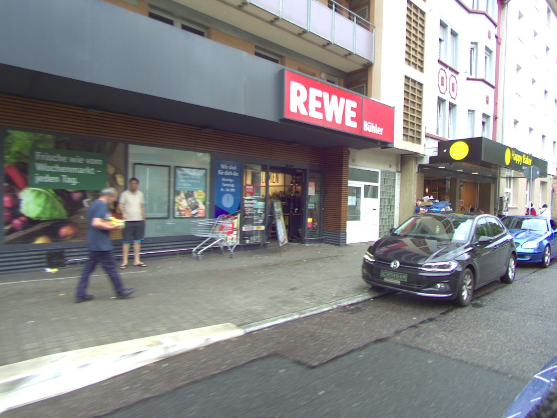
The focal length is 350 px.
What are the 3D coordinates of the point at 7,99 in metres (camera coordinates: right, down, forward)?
(-4.90, -1.92, 6.10)

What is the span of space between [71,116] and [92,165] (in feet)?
3.30

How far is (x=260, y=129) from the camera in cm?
920

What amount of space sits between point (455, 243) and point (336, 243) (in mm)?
5794

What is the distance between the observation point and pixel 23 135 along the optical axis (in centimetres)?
633

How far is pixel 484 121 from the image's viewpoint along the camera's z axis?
18.6 metres

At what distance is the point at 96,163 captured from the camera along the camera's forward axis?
7.18 m

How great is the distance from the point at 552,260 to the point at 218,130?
9658mm

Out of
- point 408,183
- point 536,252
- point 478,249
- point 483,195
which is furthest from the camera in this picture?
point 483,195

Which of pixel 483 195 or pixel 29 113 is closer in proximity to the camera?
pixel 29 113

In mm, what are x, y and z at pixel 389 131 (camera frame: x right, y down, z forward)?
(3431, -2294, 10774)

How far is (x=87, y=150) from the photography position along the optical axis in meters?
7.04

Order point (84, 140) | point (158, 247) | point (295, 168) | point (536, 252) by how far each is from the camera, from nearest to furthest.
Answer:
1. point (84, 140)
2. point (158, 247)
3. point (536, 252)
4. point (295, 168)

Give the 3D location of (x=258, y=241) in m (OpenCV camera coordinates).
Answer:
(-0.59, 0.91, 10.18)

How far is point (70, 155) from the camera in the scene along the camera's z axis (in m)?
6.84

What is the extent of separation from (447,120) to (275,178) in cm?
840

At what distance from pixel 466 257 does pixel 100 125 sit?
7315 millimetres

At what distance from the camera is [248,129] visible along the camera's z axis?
30.1 feet

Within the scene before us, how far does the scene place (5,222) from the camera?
618 centimetres

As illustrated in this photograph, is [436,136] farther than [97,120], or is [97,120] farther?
[436,136]

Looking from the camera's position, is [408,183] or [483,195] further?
[483,195]

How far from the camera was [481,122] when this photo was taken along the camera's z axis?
17.4m

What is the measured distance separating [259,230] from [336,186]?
3019 mm
